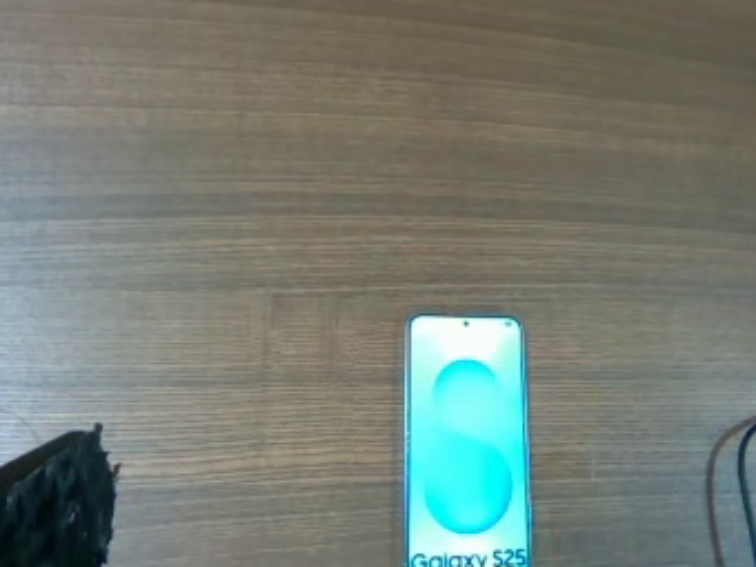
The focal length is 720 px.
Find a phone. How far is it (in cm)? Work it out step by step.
Location: (468, 403)
Opposite edges: (405, 451), (528, 451)
Size in pixels = 528 - 405 = 123 px
Actual size ≈ 7.0 cm
Depth = focal length × actual size / size in pixels = 720 × 7.0 / 123 = 41.0 cm
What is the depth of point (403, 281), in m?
0.43
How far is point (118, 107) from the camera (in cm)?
42.0
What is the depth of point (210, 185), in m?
0.42
